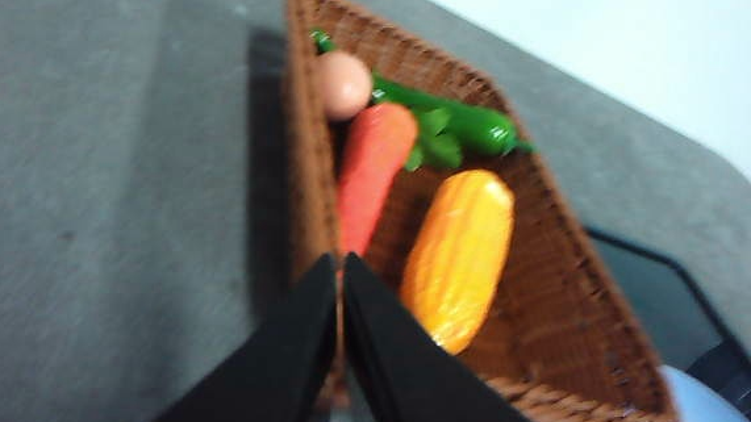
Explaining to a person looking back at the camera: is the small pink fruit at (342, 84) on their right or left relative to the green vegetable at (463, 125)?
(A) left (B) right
B
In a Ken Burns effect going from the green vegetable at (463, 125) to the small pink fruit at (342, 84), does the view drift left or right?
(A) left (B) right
A
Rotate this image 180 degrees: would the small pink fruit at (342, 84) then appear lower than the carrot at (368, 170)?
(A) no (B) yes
B
